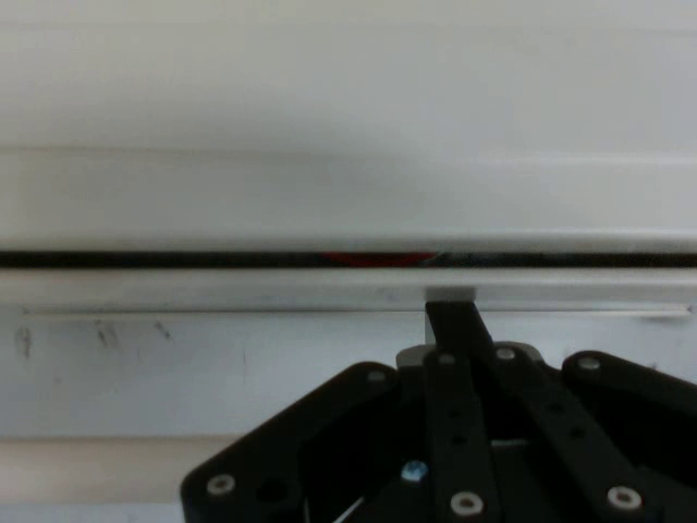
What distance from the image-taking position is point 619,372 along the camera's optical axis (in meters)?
0.141

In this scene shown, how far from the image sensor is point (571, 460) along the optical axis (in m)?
0.104

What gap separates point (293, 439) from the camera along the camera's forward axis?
11.9cm

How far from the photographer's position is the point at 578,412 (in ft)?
0.383

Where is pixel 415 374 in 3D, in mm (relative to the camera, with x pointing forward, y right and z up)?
(148, 15, -26)

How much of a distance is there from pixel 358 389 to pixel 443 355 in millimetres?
21

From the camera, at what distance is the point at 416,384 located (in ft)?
0.472

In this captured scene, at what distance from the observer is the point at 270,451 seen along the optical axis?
116 mm

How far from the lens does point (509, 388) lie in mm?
129

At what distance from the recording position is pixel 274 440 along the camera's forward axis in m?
0.120

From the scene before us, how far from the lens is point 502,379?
0.133 meters

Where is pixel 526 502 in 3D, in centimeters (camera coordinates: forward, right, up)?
(10.4, 2.8, -3.8)

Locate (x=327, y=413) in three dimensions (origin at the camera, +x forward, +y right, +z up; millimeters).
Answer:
(127, -4, -29)
